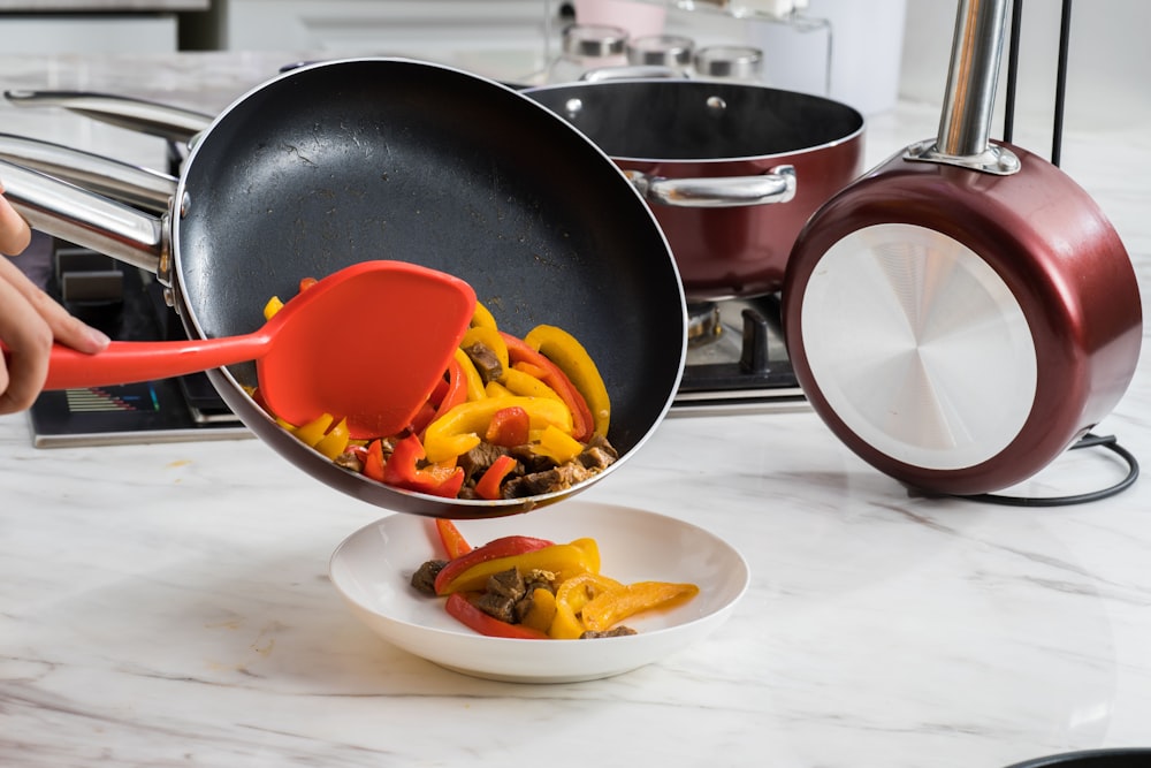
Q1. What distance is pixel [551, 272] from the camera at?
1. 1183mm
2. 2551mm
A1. 1. 1183mm

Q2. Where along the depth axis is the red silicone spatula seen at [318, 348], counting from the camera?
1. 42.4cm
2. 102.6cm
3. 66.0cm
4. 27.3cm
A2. 2. 102.6cm

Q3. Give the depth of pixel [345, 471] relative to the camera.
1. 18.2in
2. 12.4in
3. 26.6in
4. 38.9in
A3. 4. 38.9in

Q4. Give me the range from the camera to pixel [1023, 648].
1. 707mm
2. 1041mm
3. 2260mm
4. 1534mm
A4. 2. 1041mm

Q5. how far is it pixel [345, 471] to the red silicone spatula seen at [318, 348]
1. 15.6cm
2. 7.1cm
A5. 2. 7.1cm

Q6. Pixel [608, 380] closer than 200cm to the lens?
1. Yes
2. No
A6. 1. Yes

